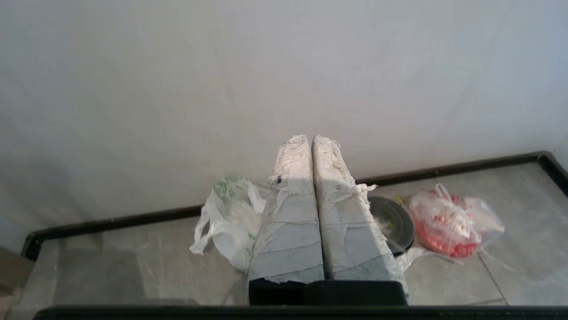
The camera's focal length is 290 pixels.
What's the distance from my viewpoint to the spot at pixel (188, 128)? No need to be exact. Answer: The spot at pixel (188, 128) has a depth from the camera of 61 cm.
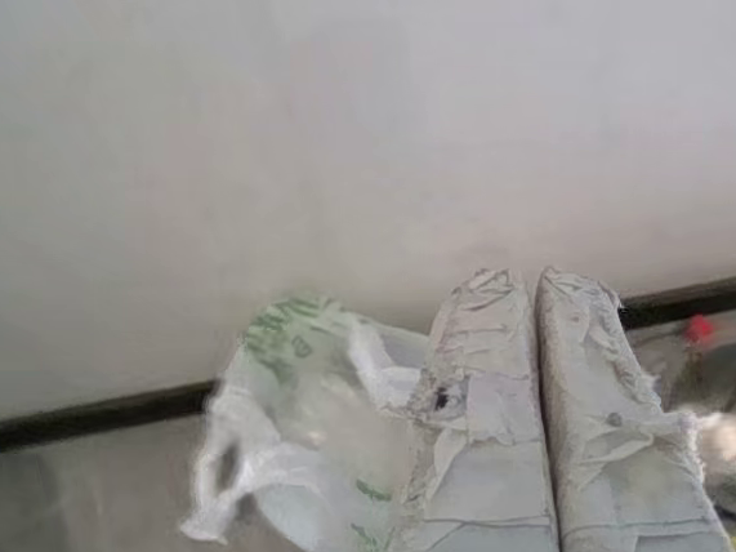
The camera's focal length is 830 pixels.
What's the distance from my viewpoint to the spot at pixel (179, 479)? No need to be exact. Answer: The spot at pixel (179, 479) has a depth from the camera of 82 cm.
